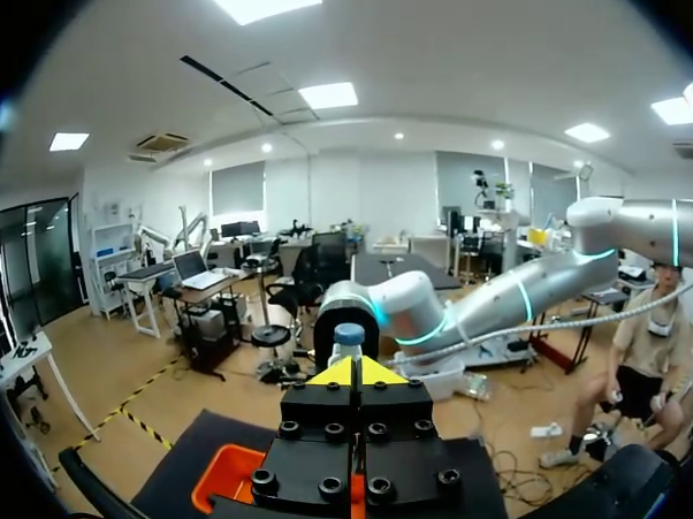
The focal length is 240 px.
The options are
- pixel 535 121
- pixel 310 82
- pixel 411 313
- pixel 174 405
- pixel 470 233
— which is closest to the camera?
pixel 411 313

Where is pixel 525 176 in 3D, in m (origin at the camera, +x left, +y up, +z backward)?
(-4.039, 1.933, -4.235)

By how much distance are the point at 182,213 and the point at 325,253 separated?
1.822 meters

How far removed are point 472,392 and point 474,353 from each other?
441 mm

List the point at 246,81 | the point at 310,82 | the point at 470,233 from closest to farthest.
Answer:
the point at 246,81 → the point at 310,82 → the point at 470,233

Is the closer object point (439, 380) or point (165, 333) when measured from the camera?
point (439, 380)

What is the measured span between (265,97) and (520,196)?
5289mm

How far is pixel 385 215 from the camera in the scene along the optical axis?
487.6 centimetres

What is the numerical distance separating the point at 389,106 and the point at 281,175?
3.080m

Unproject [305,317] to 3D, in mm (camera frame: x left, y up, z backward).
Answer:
(482, -675, -2795)

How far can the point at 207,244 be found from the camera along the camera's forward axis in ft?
8.620

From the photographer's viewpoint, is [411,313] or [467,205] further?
[467,205]

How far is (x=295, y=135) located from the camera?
353.2cm

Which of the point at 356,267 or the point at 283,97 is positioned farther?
the point at 283,97

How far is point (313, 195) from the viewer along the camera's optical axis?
196.66 inches

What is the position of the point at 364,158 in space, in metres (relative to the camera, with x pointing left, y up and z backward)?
(-0.353, 2.075, -4.697)

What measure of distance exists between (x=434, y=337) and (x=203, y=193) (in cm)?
642.4

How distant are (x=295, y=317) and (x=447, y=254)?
3728mm

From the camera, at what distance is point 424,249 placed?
474.4cm

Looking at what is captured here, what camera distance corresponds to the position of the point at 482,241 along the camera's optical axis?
394.3 cm

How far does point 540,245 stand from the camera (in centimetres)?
326.1

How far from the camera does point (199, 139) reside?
10.217 feet

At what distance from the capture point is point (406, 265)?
2.069m
